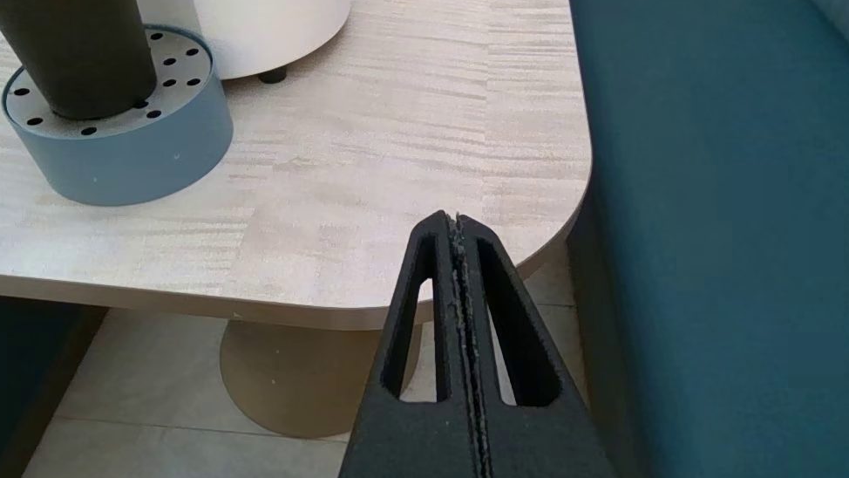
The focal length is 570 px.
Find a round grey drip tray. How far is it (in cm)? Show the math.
Location: (116, 160)
Endpoints: (30, 152), (222, 90)
Apparent size = sqrt((222 - 30)^2 + (152 - 90)^2) = 202 px
Actual size: about 11.1 cm
Distance from the camera = focal length * actual size / apparent size = 570 * 11.1 / 202 = 31.3 cm
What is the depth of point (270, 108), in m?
0.394
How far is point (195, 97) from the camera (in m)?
0.323
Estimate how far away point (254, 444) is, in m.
1.054
